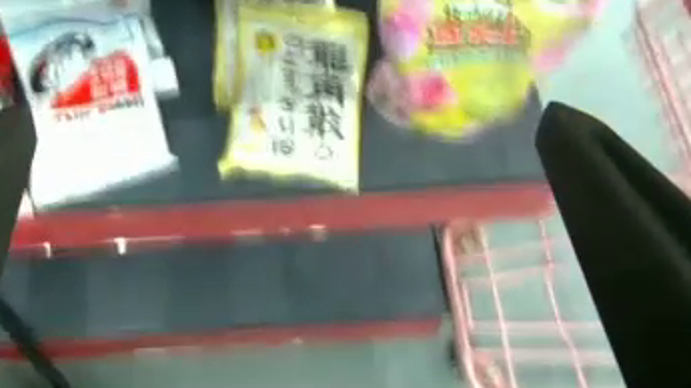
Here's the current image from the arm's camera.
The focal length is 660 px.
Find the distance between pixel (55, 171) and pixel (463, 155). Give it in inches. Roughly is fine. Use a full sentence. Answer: From pixel (55, 171) to pixel (463, 155) it is 16in.
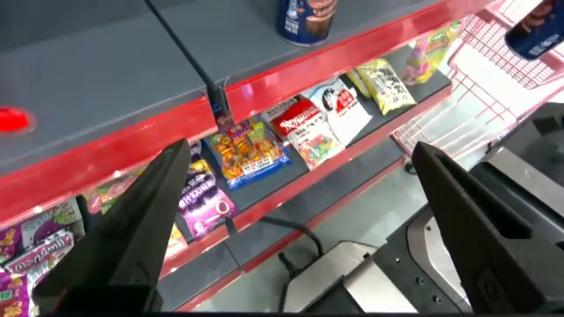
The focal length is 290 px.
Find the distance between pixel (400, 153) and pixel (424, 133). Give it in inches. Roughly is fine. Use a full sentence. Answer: From pixel (400, 153) to pixel (424, 133) it is 11in.
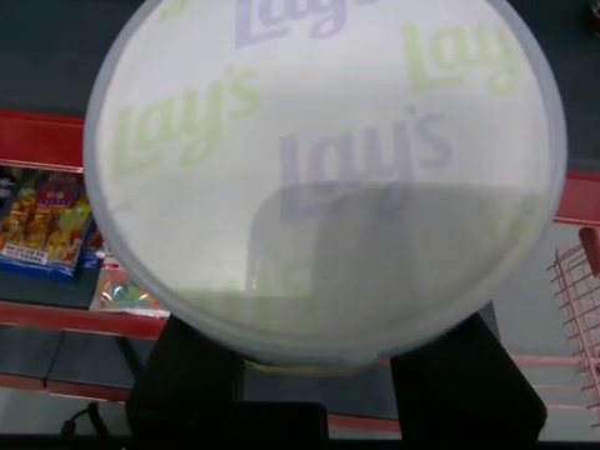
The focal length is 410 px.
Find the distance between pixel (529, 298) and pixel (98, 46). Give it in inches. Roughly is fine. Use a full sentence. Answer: From pixel (529, 298) to pixel (98, 46) it is 54in.
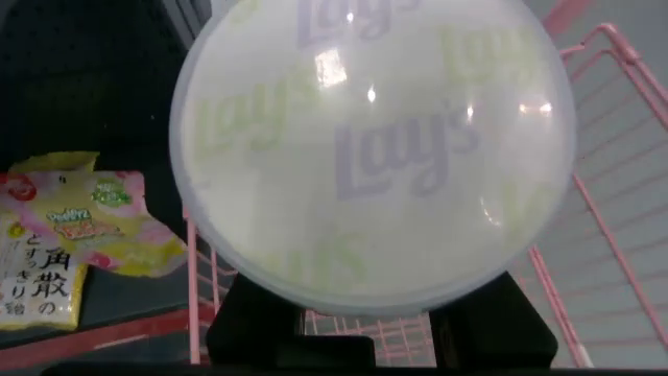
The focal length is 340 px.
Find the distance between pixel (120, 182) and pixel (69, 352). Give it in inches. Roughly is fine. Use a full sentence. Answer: From pixel (120, 182) to pixel (69, 352) it is 12in.
